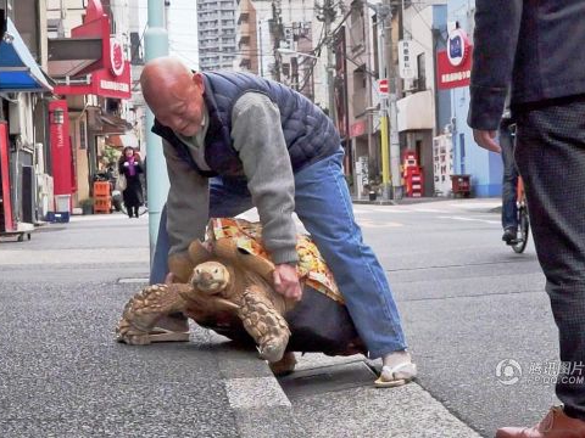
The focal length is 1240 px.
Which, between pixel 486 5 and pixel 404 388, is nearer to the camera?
pixel 486 5

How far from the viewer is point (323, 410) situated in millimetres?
3741

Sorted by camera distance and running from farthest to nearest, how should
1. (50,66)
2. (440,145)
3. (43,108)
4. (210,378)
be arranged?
(440,145) > (43,108) > (50,66) > (210,378)

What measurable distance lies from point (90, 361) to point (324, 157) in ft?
3.37

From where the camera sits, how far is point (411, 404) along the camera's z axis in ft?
12.3

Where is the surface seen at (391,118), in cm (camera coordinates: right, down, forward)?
(300, -304, 3748)

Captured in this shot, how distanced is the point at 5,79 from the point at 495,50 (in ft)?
52.6

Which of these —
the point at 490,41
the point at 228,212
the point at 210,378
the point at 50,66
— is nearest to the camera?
the point at 490,41

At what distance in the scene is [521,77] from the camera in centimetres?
297

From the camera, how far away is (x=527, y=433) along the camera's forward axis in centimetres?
295

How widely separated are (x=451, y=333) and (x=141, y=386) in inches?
84.7

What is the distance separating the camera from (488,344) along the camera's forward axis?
4893 millimetres

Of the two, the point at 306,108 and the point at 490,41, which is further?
the point at 306,108

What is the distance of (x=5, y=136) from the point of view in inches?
663

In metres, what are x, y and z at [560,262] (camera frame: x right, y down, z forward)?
(0.64, 0.10, 2.95)

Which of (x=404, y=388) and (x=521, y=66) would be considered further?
(x=404, y=388)

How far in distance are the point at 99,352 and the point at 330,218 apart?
94 cm

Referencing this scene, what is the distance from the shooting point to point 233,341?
460 cm

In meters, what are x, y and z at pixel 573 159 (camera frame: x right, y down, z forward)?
(0.66, -0.14, 2.93)

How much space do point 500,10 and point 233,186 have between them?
5.88 feet

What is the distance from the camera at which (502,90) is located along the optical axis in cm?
291

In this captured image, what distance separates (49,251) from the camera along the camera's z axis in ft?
40.8

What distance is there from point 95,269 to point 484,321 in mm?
4398
